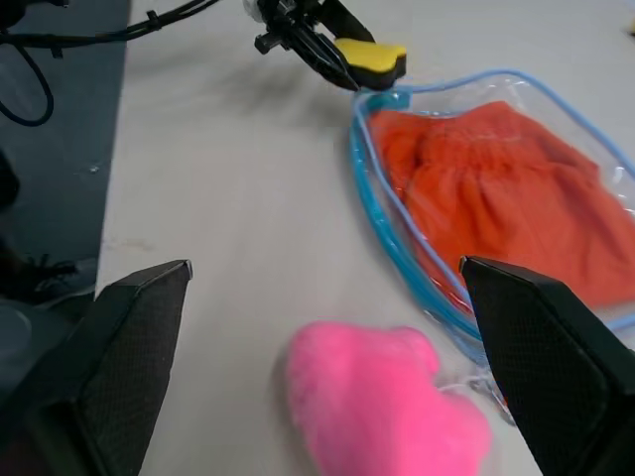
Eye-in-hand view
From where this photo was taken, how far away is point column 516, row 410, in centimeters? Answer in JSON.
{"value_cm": 7.9}

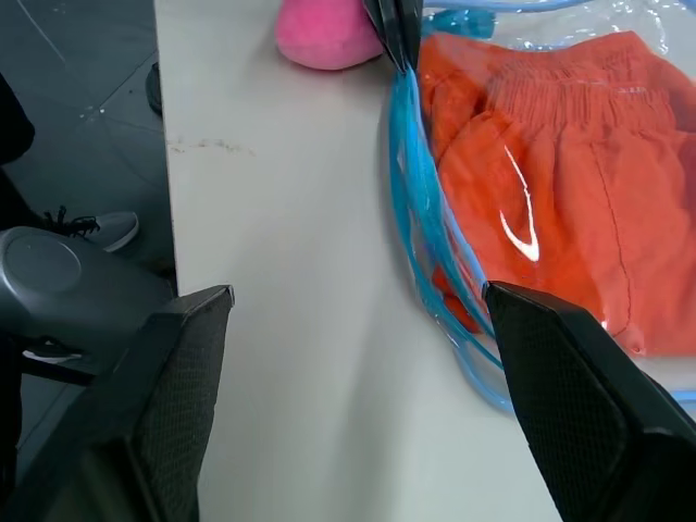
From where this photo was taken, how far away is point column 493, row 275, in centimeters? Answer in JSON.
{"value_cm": 18.1}

